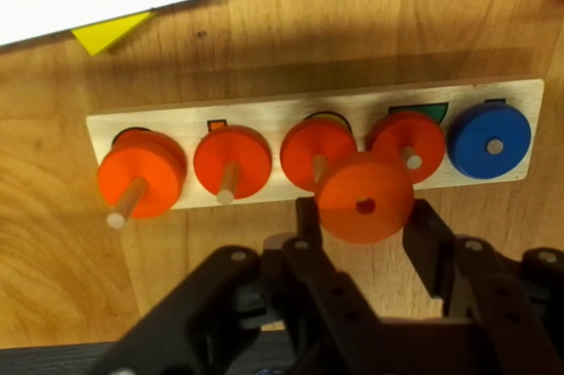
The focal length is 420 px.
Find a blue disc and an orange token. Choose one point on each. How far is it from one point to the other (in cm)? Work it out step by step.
Blue disc: pixel (477, 134), depth ≈ 19.0 cm
Orange token: pixel (345, 209), depth ≈ 16.1 cm
Difference in the image plane ≈ 7.1 cm
Depth difference = 19.0 - 16.1 = 2.9 cm
Straight-line distance = √(difference in the image plane² + depth difference²) = √(7.1² + 2.9²) = 7.7 cm
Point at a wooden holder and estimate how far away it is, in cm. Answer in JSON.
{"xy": [262, 112], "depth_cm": 19.4}
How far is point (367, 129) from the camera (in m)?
0.20
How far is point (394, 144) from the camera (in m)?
0.19
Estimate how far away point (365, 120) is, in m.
0.20
